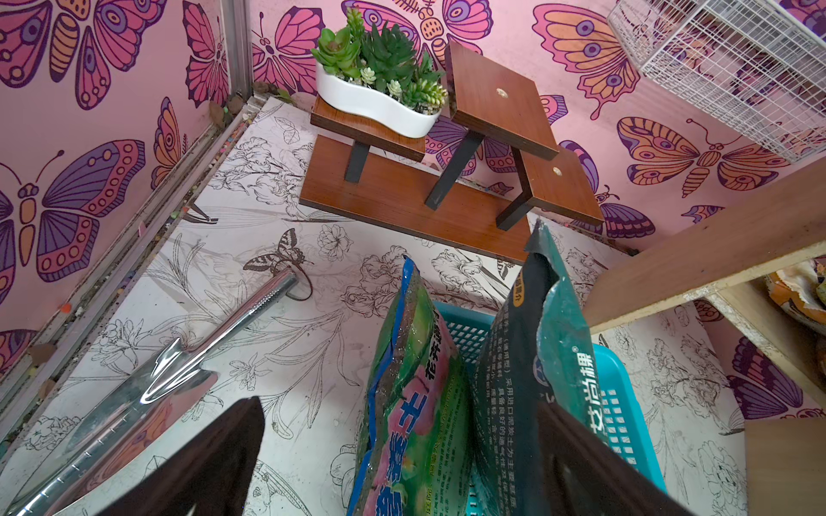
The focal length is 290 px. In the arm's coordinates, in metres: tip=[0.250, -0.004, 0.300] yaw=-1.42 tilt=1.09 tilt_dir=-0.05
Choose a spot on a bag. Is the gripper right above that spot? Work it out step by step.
Bag: at (411, 454)
Spot straight below the gripper: (311, 446)
Error right in the picture ≈ 0.061 m
Error up in the picture ≈ -0.008 m
Picture right, in the arm's axes = (cos(yaw), sin(yaw)) = (cos(-1.42), sin(-1.42)) = (0.150, -0.989)
Picture up, in the arm's axes = (-sin(yaw), cos(yaw)) = (0.989, 0.150)
Move = error right · picture right + error up · picture up = 0.061 · (0.150, -0.989) + (-0.008) · (0.989, 0.150) = (0.001, -0.062) m
Target = tip + move = (0.250, -0.004) + (0.001, -0.062) = (0.251, -0.066) m
Length of the move = √(0.001² + (-0.062)²) = 0.062 m
Lined up (within 0.02 m)? 0.062 ≥ 0.02, so no
